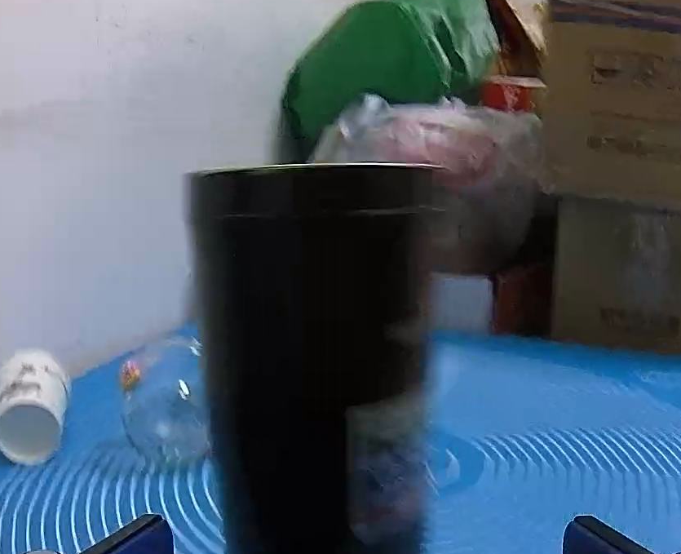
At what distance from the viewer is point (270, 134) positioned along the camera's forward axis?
3.227 feet

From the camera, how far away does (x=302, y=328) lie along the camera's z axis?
143mm

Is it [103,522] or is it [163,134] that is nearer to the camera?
[103,522]

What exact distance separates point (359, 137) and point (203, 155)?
224mm

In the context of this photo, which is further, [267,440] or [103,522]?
[103,522]

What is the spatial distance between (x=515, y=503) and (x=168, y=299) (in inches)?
21.21

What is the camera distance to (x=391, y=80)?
891 mm

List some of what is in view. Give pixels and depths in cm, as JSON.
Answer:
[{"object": "cup", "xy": [316, 420], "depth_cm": 14.8}]

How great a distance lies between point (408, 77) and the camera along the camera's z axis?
88.1 centimetres

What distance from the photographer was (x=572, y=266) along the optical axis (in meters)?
0.739

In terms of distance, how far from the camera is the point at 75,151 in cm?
59.0

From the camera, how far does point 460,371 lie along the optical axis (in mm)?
587

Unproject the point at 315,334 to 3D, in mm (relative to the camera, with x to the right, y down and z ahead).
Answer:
(-6, 13, 143)

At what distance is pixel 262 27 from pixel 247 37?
51mm

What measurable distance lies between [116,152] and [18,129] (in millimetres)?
146

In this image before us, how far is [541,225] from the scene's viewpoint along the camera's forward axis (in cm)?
87.1

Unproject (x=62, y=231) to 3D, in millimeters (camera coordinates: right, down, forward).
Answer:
(-285, -55, 581)

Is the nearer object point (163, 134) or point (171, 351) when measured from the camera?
point (171, 351)
